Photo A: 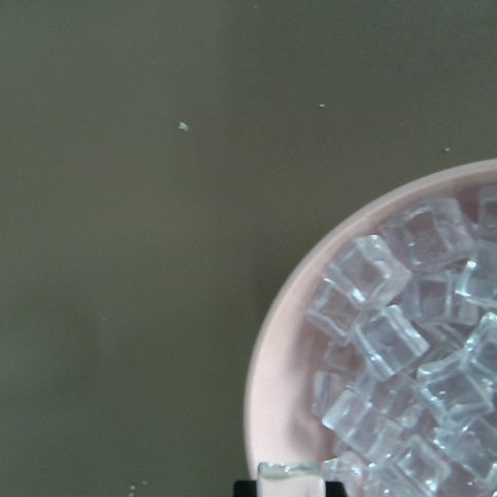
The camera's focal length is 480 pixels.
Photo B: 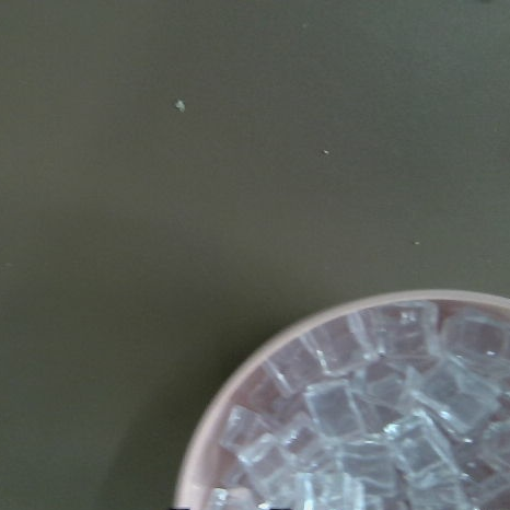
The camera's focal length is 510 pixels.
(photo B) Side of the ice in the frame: right.
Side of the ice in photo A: right.
